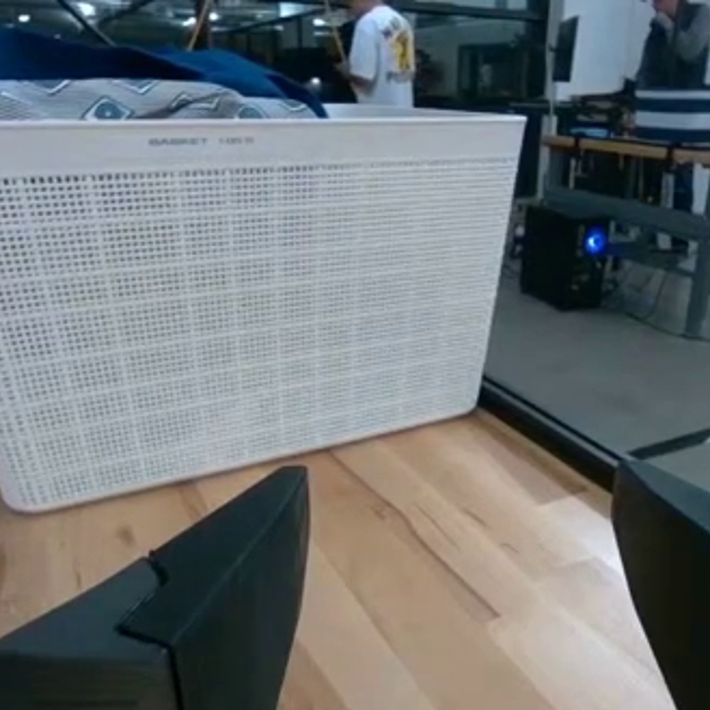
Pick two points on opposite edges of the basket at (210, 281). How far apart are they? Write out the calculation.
Actual span: about 23.7 cm
Edge pixels: (186, 83), (186, 478)
Span in the image = 478 - 83 = 395 px
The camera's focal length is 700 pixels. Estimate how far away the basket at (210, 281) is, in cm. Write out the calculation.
Depth = focal length * actual span / span in the image = 700 * 23.7 / 395 = 42.0 cm
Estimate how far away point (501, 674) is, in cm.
31.2
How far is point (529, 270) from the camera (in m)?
3.771
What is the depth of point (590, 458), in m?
0.468
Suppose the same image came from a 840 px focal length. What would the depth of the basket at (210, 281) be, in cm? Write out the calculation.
Depth = focal length * actual span / span in the image = 840 * 23.7 / 395 = 50.4 cm
